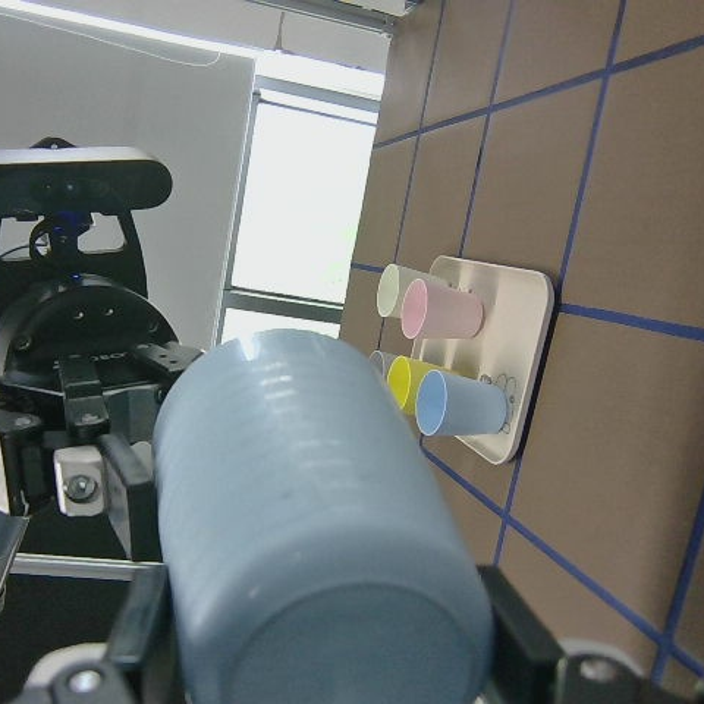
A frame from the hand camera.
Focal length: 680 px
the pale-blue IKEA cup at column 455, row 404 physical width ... 6.4cm
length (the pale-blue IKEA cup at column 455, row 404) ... 10.1cm
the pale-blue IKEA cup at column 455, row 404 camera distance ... 74.9cm
